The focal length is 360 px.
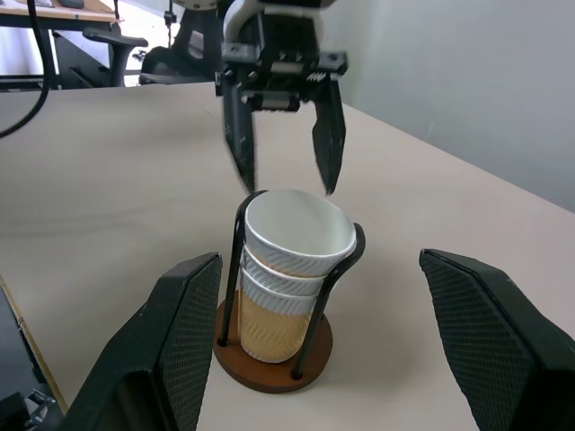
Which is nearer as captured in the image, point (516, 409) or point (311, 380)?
point (516, 409)

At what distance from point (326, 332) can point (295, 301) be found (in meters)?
0.10

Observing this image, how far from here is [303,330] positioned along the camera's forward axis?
0.833ft

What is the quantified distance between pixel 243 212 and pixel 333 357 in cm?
15.3

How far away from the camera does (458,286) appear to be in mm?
83

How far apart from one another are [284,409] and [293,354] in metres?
0.04

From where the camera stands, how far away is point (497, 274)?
3.05 inches

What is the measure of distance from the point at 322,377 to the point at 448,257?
216mm

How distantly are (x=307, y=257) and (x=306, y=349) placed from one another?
9.1 centimetres

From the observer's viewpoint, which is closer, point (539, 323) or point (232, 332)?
point (539, 323)

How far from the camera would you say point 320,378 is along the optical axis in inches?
10.76

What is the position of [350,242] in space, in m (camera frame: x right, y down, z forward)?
(0.040, 0.016, 0.213)

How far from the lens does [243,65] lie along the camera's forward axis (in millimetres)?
204

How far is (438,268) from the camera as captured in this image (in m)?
0.09

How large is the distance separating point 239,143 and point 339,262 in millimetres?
90

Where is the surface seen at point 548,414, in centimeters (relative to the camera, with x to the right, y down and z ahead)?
(4.5, 3.4, 6.0)

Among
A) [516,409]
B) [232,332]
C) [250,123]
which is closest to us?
[516,409]

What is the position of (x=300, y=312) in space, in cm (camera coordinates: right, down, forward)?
(1.1, 6.3, 23.1)

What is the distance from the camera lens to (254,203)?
0.22 m

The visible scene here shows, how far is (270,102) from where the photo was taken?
8.84 inches

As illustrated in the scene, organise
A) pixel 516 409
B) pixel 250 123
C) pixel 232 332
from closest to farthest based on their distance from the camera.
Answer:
pixel 516 409, pixel 250 123, pixel 232 332

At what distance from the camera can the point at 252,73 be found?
0.21 meters

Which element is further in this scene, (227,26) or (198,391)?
(227,26)
